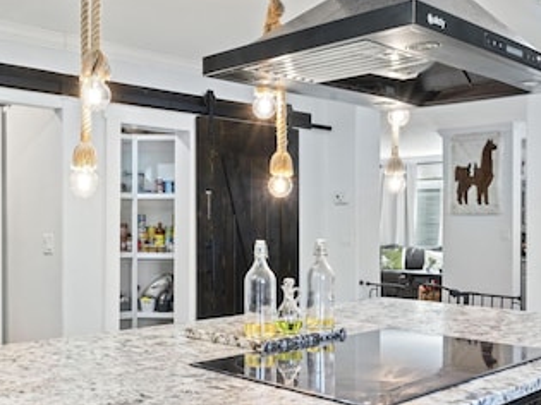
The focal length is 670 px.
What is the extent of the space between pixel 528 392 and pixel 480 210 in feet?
21.8

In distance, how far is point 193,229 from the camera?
4.74 meters

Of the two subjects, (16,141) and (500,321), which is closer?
(500,321)

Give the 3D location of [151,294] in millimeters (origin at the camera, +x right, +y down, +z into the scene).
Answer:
(-878, 681, 4880)

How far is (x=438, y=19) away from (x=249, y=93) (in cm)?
363

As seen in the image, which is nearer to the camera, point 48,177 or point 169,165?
point 48,177

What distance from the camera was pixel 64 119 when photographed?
404 centimetres

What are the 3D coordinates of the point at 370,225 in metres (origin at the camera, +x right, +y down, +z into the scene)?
(0.84, 0.21, 6.02)

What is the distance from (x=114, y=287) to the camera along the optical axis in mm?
4268

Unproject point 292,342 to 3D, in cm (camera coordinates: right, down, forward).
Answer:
(6, 42, 204)

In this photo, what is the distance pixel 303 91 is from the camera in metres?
2.47

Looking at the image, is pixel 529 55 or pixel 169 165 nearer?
pixel 529 55

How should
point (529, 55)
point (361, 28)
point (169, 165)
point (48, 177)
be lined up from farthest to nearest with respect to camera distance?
point (169, 165) > point (48, 177) > point (529, 55) > point (361, 28)

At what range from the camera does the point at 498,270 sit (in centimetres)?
790

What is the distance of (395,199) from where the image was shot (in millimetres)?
11605

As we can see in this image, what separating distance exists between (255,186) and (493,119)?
357cm

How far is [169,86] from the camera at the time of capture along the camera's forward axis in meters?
4.67

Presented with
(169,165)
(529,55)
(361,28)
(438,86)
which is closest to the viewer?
(361,28)

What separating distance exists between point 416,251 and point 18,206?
7.03 meters

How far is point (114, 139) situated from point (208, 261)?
3.71 ft

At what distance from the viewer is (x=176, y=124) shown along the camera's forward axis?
4.70 metres

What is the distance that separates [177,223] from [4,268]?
1.32 meters

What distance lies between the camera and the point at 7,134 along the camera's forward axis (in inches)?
183
